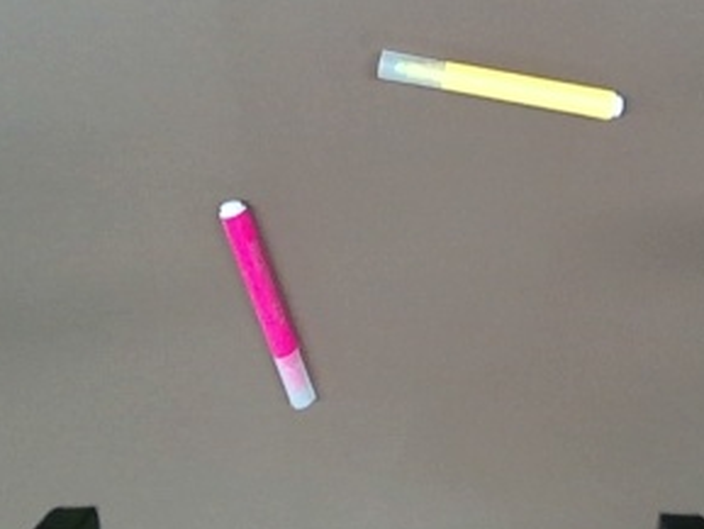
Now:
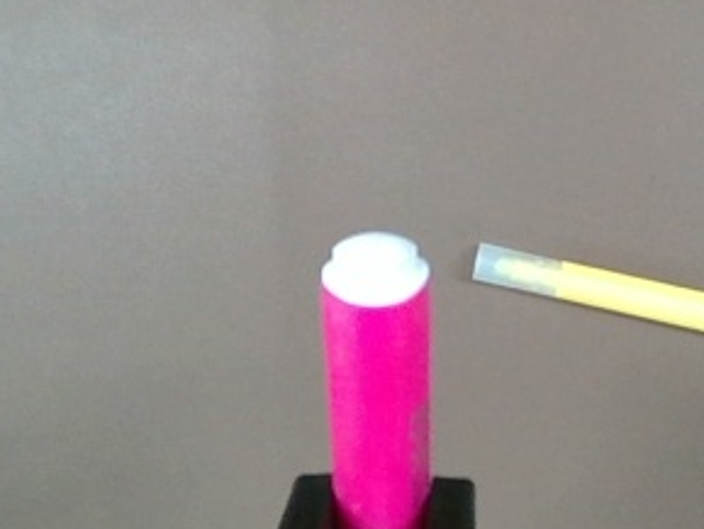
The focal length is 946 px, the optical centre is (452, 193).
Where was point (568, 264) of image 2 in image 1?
[451, 64]
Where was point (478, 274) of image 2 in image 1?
[382, 74]
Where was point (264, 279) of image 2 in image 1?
[219, 85]
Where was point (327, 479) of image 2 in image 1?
on the gripper
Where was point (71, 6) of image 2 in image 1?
out of view
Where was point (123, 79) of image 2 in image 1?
out of view
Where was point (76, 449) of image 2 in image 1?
[96, 217]
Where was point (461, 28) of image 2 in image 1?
out of view
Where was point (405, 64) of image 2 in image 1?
out of view
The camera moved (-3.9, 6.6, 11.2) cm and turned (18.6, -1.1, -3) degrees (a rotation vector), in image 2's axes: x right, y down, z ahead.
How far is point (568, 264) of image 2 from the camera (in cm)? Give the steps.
In image 1: (451, 64)
Lens distortion: small
With the camera's turn undone = (451, 64) rotated by (-18.6, 1.1, 3) degrees = (468, 375)
Shift in y = 375 - 264 = 111 px
Pixels from centre = 375 - 193 = 182 px
Depth = (focal length * move down - pixels from centre * move ahead) / shift = (946 * 6.6 - 182 * 11.2) / 111 = (6243.6 - 2038.4) / 111 = 4205.2 / 111 = 37.9 cm
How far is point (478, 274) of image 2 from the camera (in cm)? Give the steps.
In image 1: (382, 74)
Lens distortion: small
With the camera's turn undone = (382, 74) rotated by (-18.6, 1.1, 3) degrees = (398, 381)
Shift in y = 381 - 274 = 107 px
Pixels from centre = 381 - 193 = 188 px
Depth = (focal length * move down - pixels from centre * move ahead) / shift = (946 * 6.6 - 188 * 11.2) / 107 = (6243.6 - 2105.6) / 107 = 4138 / 107 = 38.7 cm
